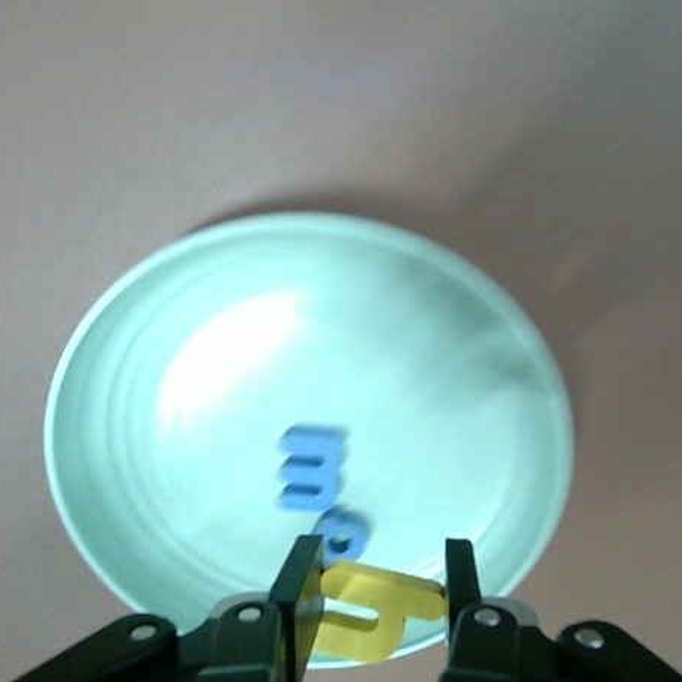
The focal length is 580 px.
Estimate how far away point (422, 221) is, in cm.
21.7
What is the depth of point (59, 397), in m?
0.210
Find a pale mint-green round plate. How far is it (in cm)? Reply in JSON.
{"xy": [266, 323], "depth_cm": 22.3}
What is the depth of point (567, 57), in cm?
20.0
